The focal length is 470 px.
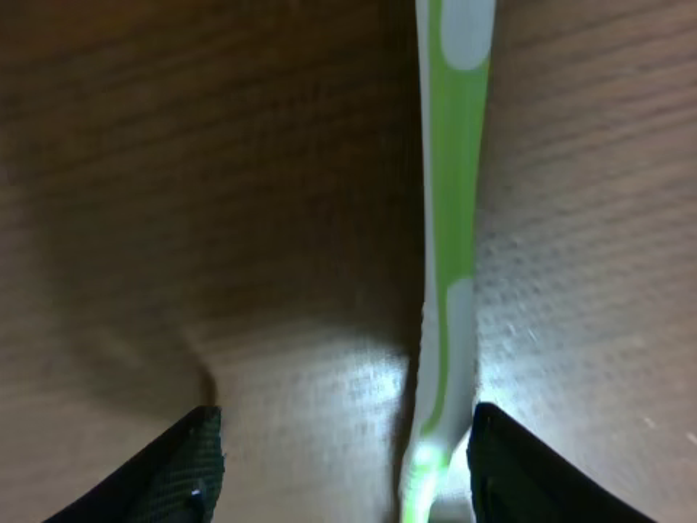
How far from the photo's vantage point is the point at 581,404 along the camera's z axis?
100mm

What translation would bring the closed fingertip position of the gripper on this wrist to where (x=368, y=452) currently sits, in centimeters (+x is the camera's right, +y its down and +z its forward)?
(0.8, 0.8, 0.7)

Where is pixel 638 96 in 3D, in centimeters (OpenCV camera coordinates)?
(4.5, -2.6, 7.4)

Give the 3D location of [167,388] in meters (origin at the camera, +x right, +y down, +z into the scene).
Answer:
(-0.036, 0.025, 0.092)

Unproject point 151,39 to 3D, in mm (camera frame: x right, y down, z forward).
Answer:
(-28, -32, 66)

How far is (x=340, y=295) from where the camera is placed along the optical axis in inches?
3.36

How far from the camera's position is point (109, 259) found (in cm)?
8.0

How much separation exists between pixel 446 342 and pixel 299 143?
46 mm

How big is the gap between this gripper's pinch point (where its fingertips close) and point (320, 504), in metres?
0.026

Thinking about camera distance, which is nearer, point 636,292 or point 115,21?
point 115,21

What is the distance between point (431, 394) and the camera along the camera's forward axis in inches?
3.75

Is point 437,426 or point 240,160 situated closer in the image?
point 240,160

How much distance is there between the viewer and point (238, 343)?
0.290 ft

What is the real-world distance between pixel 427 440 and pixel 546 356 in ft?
0.098

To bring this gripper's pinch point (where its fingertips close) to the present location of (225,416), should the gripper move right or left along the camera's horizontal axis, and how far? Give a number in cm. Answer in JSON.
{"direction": "left", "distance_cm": 2.1}

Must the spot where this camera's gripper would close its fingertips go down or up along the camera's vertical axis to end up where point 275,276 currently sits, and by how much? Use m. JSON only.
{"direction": "up", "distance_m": 0.031}

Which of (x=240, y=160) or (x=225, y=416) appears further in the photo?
(x=225, y=416)

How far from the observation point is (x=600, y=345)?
9.4 centimetres

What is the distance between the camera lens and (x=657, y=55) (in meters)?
0.072

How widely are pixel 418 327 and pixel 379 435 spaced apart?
0.027 meters

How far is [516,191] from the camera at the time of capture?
0.260 feet

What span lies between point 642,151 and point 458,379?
0.051 meters

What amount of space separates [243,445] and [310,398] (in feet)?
0.062

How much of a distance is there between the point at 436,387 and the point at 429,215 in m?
0.036

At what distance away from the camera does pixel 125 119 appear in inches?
2.77
